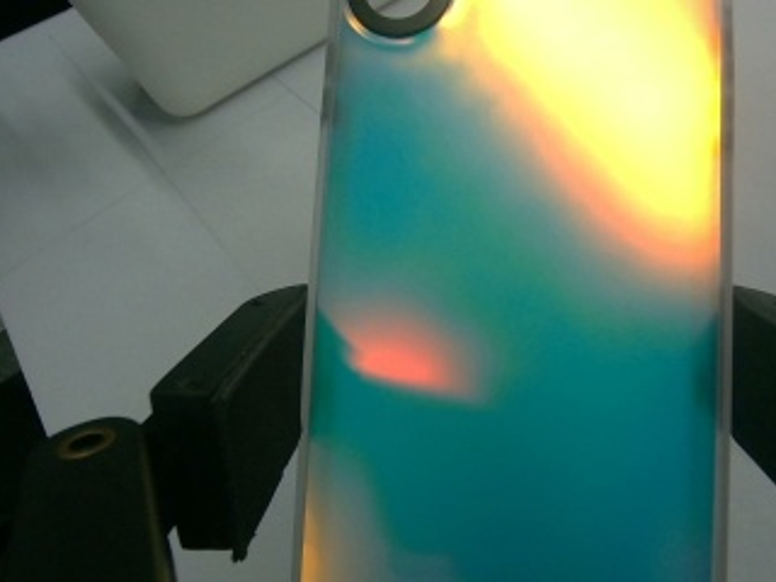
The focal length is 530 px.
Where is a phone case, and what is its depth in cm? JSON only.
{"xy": [515, 440], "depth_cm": 8.1}
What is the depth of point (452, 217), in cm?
8.3
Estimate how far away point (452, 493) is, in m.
0.080
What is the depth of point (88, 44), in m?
0.400
